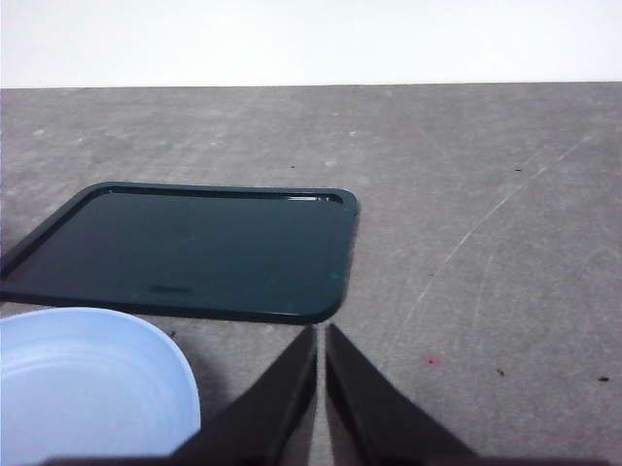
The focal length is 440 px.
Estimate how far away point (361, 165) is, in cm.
46.1
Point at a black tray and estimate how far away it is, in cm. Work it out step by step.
Location: (165, 249)
Endpoints: (23, 238), (348, 258)
Apparent size = √((348 - 23)² + (258 - 238)²) = 326 px
Physical size ≈ 26.5 cm
Distance = focal length · physical size / apparent size = 440 · 26.5 / 326 = 35.8 cm
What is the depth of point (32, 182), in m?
0.466
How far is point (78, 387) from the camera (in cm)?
25.1
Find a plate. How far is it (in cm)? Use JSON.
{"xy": [98, 383], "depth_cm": 25.2}
